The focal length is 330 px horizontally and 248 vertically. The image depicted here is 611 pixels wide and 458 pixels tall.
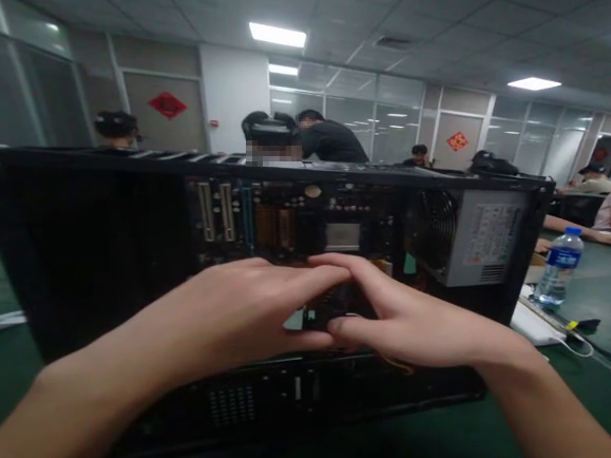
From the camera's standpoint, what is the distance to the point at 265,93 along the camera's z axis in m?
5.414

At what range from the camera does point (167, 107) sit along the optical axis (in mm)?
5850

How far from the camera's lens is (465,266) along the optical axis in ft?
1.005

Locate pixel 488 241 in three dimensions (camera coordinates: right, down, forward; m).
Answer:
(0.183, 0.017, 0.297)

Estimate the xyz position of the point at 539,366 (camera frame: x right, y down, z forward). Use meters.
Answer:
(0.146, 0.117, 0.172)

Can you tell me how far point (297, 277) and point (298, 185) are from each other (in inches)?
8.77

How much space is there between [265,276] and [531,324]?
0.525 metres

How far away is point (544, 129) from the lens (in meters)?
6.217

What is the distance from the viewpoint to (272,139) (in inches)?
44.15

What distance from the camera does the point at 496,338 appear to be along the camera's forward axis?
177 millimetres

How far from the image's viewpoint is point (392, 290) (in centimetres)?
21.8

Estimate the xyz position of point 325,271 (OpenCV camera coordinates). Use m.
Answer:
(0.015, 0.039, 0.231)

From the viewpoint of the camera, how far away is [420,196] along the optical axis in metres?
0.394

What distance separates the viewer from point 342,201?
0.420 meters
